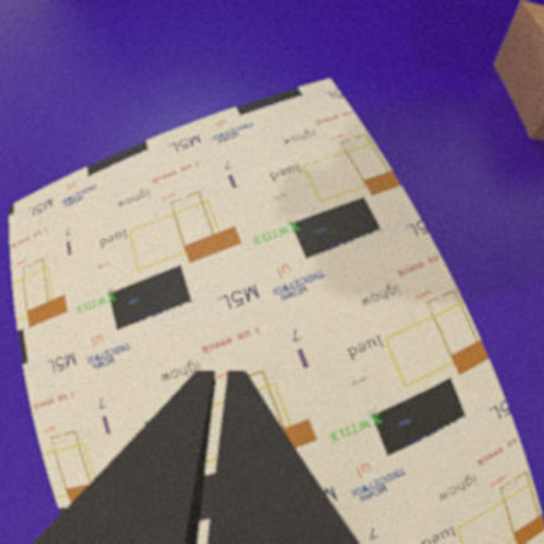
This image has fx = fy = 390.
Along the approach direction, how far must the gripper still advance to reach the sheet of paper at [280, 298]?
7.0 cm.
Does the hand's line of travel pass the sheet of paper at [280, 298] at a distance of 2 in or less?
Yes.
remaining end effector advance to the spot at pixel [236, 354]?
5.6 cm.
